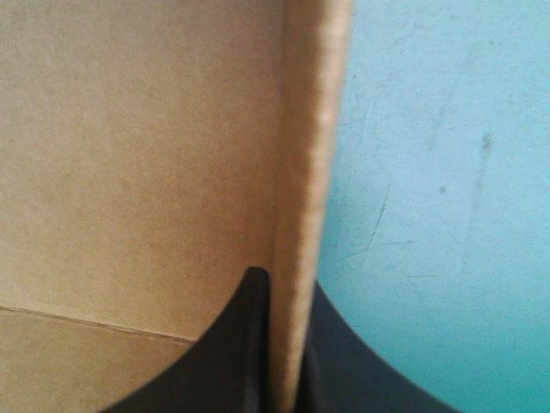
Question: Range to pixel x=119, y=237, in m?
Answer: 0.185 m

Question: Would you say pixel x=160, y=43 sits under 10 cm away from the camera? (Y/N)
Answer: N

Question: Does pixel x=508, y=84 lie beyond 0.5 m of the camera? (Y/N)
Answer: N

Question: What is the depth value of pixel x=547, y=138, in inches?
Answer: 10.1 in

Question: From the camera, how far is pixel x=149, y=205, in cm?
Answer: 17.9 cm

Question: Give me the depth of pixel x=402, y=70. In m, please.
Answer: 0.260 m

